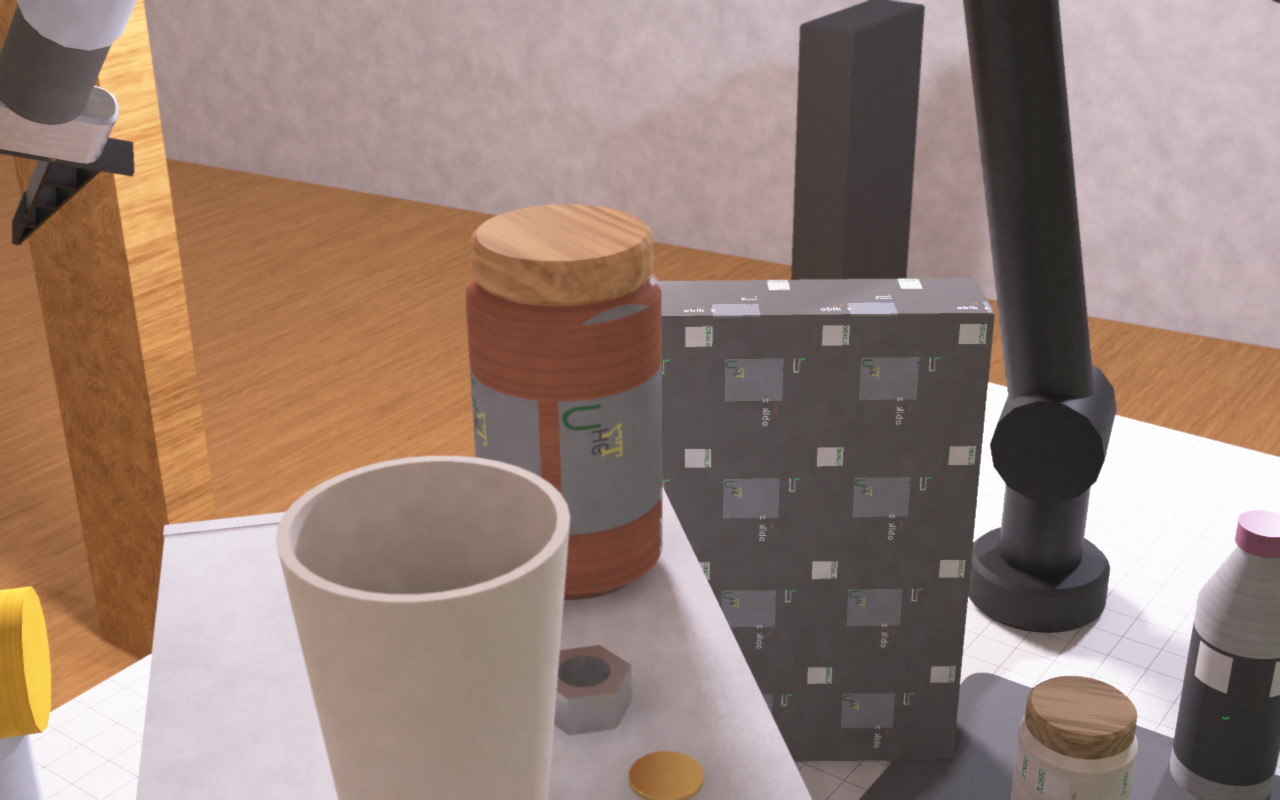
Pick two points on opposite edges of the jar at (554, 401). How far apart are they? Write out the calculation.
Physical span: about 6.3 cm
Opposite edges: (472, 402), (661, 401)
Span in pixels = sqrt((661 - 472)^2 + (402 - 401)^2) = 189 px
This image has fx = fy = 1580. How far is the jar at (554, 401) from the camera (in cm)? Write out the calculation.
Distance from the camera = focal length * physical span / span in pixels = 1580 * 6.3 / 189 = 52.7 cm
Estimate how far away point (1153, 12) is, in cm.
342.7
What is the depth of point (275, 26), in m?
4.590
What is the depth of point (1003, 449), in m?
1.037
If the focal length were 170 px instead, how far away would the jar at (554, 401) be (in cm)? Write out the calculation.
Distance from the camera = focal length * physical span / span in pixels = 170 * 6.3 / 189 = 5.7 cm
